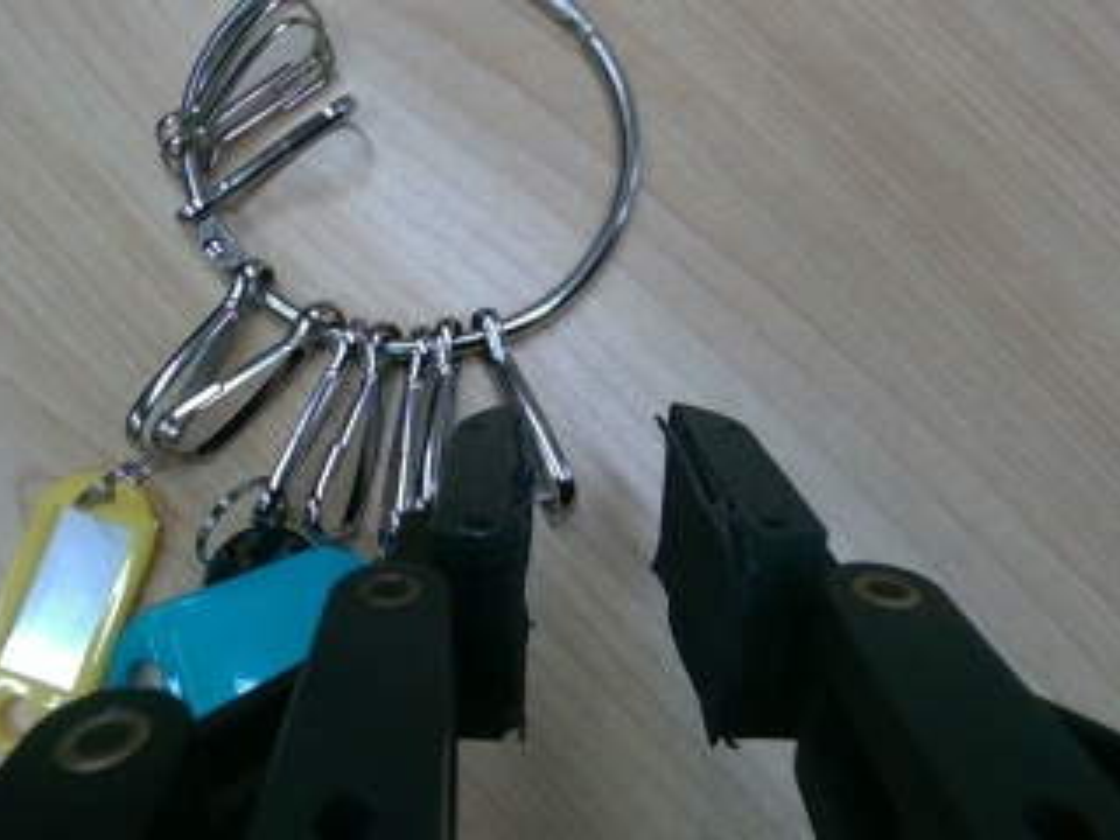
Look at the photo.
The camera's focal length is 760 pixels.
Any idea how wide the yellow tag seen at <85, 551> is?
My estimate is 0.8 in.
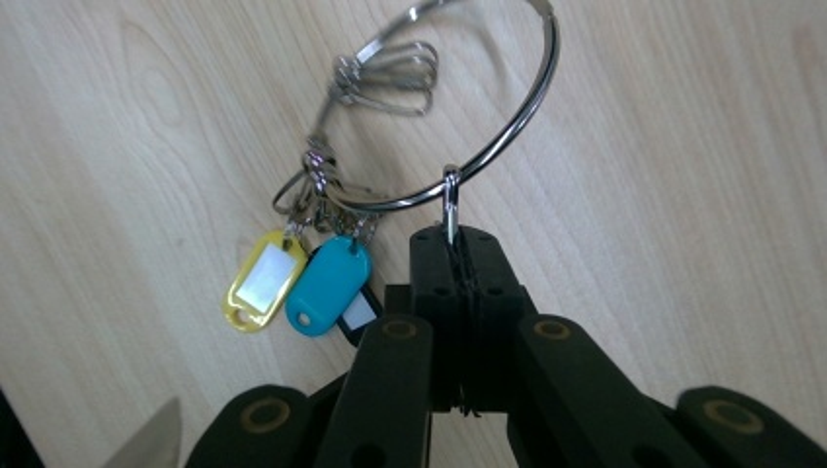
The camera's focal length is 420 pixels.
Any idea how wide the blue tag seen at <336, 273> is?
My estimate is 0.8 in.
